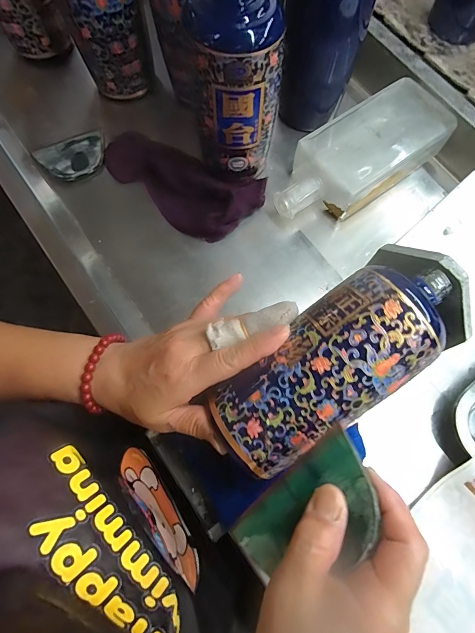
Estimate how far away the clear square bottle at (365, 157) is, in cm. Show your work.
Edge pixels: (276, 210), (441, 103)
True span ≈ 22.5 cm
Span in the image = √((441 − 276)² + (210 − 103)²) = 197 px
Focal length ≈ 360 px
Depth = focal length × true span ÷ span in the image = 360 × 22.5 ÷ 197 = 41.1 cm
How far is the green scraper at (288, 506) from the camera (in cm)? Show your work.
Edge pixels: (256, 573), (367, 474)
True span ≈ 8.4 cm
Span in the image = √((367 − 256)² + (573 − 474)²) = 149 px
Depth = focal length × true span ÷ span in the image = 360 × 8.4 ÷ 149 = 20.3 cm
